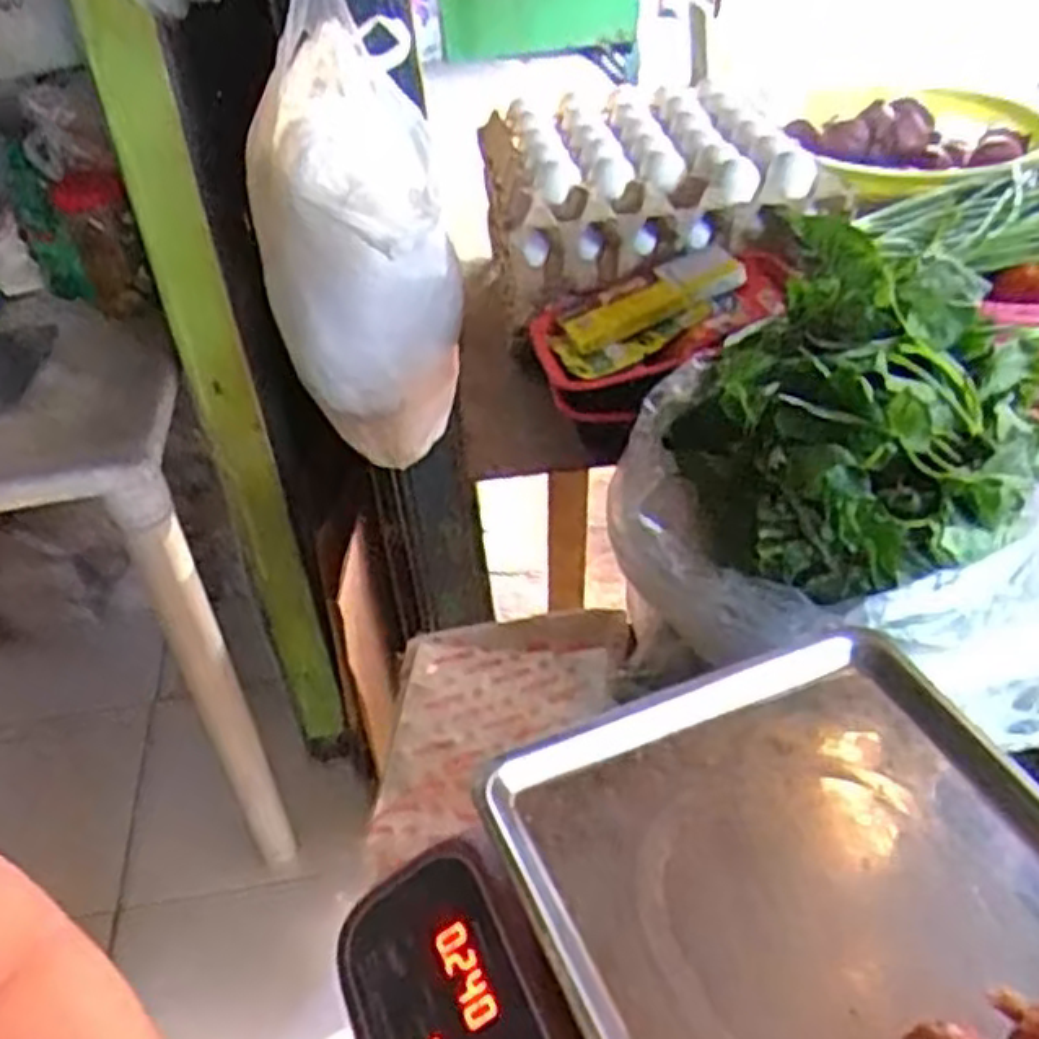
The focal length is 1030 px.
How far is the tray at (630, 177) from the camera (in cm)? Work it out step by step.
Opposite edges: (488, 208), (821, 168)
Actual size ≈ 31.2 cm
Size in pixels = √((821 − 488)² + (208 − 168)²) = 335 px
Distance = focal length × actual size / size in pixels = 1030 × 31.2 / 335 = 95.9 cm
